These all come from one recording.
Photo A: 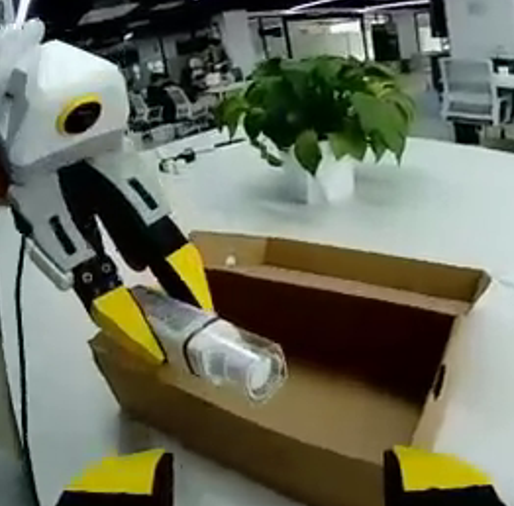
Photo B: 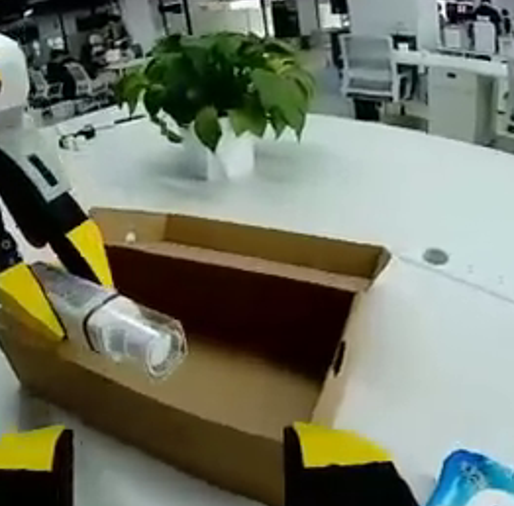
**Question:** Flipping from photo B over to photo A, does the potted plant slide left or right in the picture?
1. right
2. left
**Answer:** 1. right

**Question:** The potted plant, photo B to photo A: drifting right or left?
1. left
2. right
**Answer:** 2. right

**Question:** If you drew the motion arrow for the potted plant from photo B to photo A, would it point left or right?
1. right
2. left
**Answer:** 1. right

